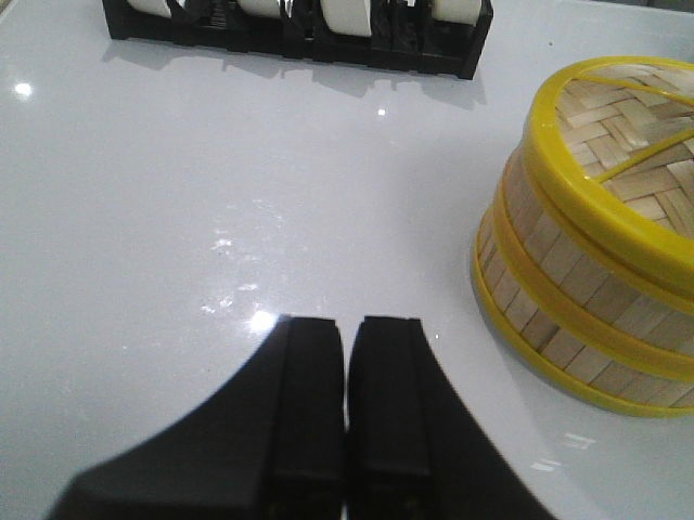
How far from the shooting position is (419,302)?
0.41m

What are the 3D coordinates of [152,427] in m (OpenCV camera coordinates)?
(-0.118, 0.116, 0.325)

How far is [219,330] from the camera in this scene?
37.1 cm

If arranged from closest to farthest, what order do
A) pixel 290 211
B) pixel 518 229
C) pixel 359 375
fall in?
1. pixel 359 375
2. pixel 518 229
3. pixel 290 211

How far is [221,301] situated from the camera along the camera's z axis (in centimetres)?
38.7

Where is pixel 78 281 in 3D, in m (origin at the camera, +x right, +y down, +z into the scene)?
(-0.193, 0.032, 0.385)

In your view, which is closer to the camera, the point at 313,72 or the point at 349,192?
the point at 349,192

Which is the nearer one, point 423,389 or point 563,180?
point 423,389

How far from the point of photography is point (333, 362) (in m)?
0.10

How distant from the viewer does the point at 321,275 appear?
0.41 metres

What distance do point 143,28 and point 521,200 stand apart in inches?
17.77

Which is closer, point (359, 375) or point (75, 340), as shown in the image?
point (359, 375)

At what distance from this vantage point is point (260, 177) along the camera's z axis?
473 mm

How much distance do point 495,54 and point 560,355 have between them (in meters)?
0.42

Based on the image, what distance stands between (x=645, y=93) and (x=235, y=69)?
0.40 metres

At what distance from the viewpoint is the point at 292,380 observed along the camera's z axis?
0.09 metres

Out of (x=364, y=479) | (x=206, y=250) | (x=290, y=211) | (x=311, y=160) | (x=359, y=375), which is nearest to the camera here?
(x=364, y=479)

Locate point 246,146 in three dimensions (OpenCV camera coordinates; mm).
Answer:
(-94, -83, 497)

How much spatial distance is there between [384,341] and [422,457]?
0.101 feet

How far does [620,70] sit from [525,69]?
278 millimetres

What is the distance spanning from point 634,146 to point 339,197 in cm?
23.6

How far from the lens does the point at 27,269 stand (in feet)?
1.27

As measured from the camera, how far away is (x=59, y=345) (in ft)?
1.16
